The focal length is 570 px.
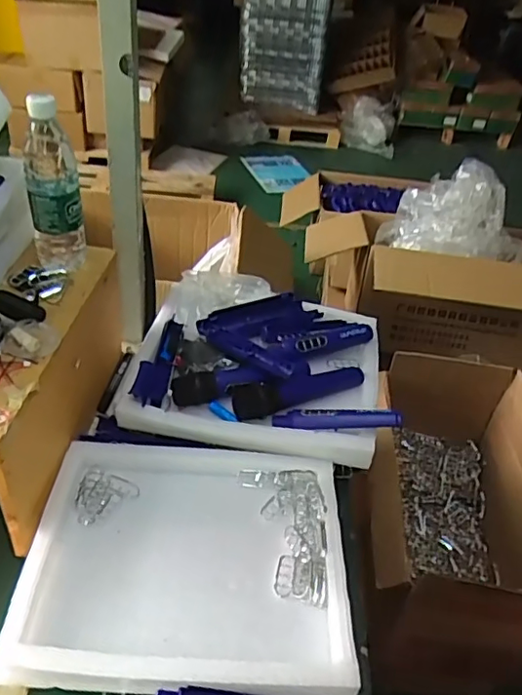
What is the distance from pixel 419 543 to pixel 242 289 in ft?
2.204

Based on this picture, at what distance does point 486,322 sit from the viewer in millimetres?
1557

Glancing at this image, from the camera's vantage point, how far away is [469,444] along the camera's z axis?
1.329m

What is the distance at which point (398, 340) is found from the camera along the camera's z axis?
5.354 ft

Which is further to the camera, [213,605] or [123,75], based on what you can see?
[123,75]

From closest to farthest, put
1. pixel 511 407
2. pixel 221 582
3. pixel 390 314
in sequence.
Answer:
1. pixel 221 582
2. pixel 511 407
3. pixel 390 314

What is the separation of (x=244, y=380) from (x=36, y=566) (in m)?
0.342

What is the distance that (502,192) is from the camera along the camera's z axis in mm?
1615

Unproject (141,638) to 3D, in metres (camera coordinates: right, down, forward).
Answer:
(-0.120, 0.294, 0.582)

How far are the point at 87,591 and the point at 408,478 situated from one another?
84.5cm

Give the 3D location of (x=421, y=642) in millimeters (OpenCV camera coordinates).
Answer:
(271, 501, 986)

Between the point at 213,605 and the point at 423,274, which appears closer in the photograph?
the point at 213,605

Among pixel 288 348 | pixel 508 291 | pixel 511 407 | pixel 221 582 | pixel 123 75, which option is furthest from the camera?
pixel 508 291

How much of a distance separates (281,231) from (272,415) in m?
2.083

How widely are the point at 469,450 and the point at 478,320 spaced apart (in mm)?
398

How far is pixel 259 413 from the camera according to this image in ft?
2.566

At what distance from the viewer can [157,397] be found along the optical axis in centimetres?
77.9

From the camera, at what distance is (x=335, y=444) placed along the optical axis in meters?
0.761

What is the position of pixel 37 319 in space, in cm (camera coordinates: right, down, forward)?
(-27.0, -3.4, 68.8)

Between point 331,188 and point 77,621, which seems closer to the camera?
point 77,621

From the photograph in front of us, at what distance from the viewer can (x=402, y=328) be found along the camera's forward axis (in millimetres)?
1604

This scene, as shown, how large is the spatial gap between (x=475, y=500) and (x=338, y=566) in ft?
2.471

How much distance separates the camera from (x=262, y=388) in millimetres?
788
